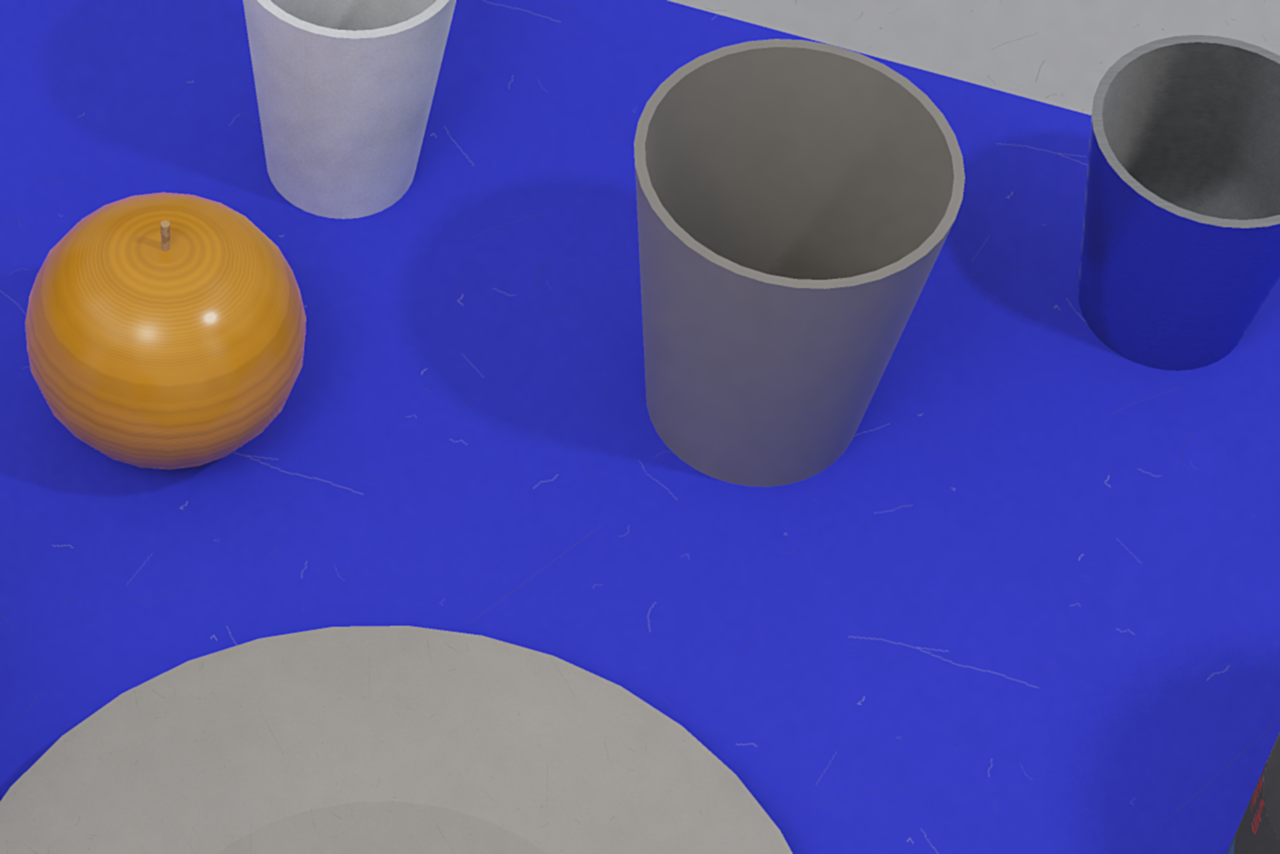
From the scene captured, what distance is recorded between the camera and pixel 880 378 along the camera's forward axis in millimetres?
1047

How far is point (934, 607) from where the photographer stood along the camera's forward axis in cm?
104.0

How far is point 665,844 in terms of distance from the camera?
3.182ft

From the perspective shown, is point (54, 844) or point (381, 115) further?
point (381, 115)

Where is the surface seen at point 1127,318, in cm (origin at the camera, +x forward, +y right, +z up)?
(108.7, 14.7, 3.3)

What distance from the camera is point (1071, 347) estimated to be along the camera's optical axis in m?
1.104

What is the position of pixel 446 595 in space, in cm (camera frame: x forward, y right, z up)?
(102.6, -5.5, -4.8)

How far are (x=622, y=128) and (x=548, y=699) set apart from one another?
0.743ft

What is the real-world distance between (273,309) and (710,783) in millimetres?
179

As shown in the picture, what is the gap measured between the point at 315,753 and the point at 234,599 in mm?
62

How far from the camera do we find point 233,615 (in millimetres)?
1015

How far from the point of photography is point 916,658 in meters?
1.028

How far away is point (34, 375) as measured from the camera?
101.8 cm

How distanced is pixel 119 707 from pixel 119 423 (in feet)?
0.265

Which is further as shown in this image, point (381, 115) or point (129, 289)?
point (381, 115)

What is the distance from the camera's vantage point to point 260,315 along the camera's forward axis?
3.289 feet

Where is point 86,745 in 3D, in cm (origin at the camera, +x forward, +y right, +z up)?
(96.8, -14.8, -8.5)

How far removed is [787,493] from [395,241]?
0.483 ft

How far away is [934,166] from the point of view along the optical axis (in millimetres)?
1013

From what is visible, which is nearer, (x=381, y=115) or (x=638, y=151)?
(x=638, y=151)

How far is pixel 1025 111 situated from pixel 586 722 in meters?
0.288
